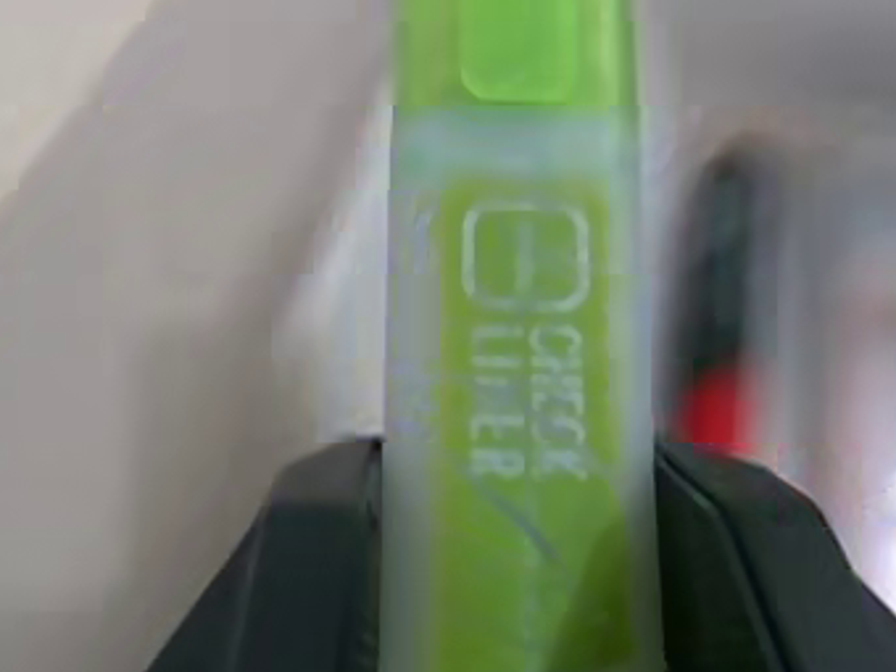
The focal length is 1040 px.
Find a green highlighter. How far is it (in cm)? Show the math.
Location: (525, 430)
Edges: (386, 417), (646, 417)
Size in pixels = 646 - 386 = 260 px
Physical size ≈ 2.1 cm
Distance = focal length × physical size / size in pixels = 1040 × 2.1 / 260 = 8.4 cm
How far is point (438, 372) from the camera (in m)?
0.086
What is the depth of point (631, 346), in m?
0.086
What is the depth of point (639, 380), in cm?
8.6
